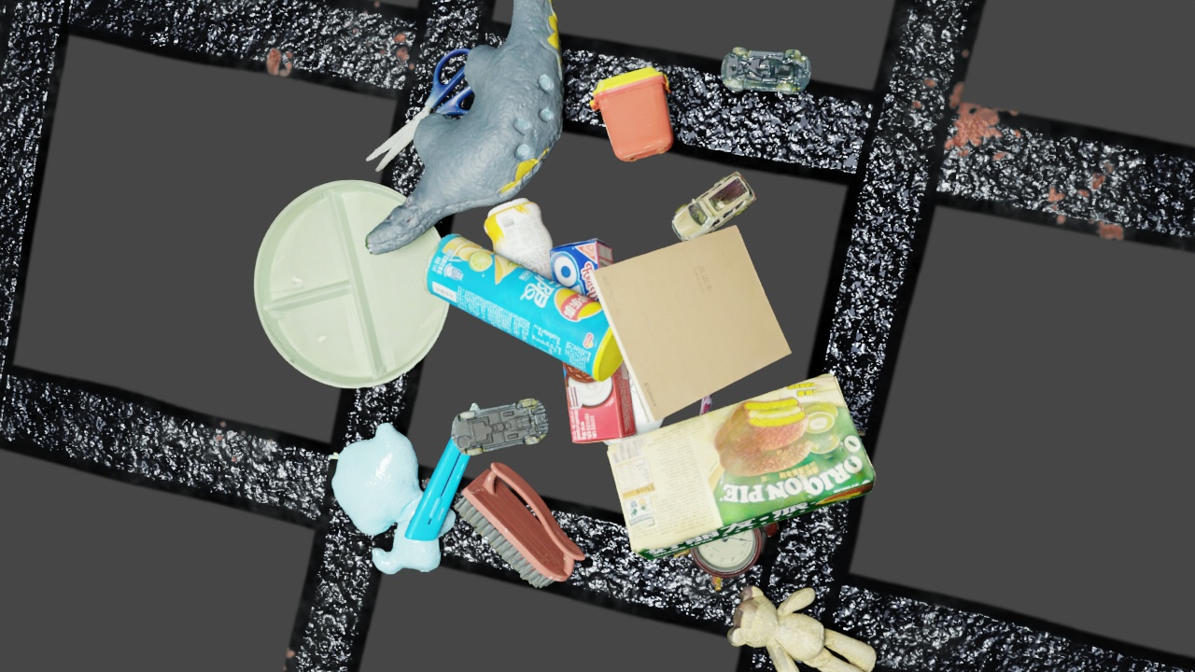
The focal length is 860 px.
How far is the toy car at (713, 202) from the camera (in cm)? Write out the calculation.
Edges: (676, 234), (749, 184)
Actual size across the view ≈ 9.3 cm
Size in pixels = √((749 - 676)² + (234 - 184)²) = 88 px
Depth = focal length · actual size / size in pixels = 860 · 9.3 / 88 = 90.9 cm
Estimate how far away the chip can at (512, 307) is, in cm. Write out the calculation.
Edges: (430, 259), (622, 360)
Actual size across the view ≈ 21.5 cm
Size in pixels = √((622 - 430)² + (360 - 259)²) = 217 px
Depth = focal length · actual size / size in pixels = 860 · 21.5 / 217 = 85.2 cm
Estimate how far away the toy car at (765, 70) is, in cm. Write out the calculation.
Edges: (720, 69), (811, 72)
Actual size across the view ≈ 9.4 cm
Size in pixels = √((811 - 720)² + (72 - 69)²) = 91 px
Depth = focal length · actual size / size in pixels = 860 · 9.4 / 91 = 88.8 cm
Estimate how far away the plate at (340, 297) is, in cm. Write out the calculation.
Edges: (350, 179), (350, 389)
Actual size across the view ≈ 23.4 cm
Size in pixels = 389 - 179 = 210 px
Depth = focal length · actual size / size in pixels = 860 · 23.4 / 210 = 95.8 cm
